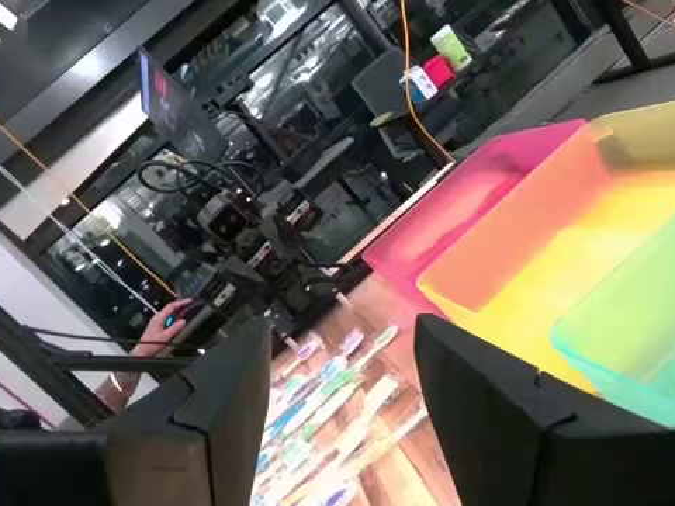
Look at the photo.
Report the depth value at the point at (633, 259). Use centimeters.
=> about 27.8 cm
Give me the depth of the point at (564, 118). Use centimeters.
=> about 321.0 cm
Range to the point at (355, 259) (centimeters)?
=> about 77.8 cm
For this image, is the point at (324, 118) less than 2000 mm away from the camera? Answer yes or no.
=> no
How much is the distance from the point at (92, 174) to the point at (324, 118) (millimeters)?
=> about 1867 mm
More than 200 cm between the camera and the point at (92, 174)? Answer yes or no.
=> yes
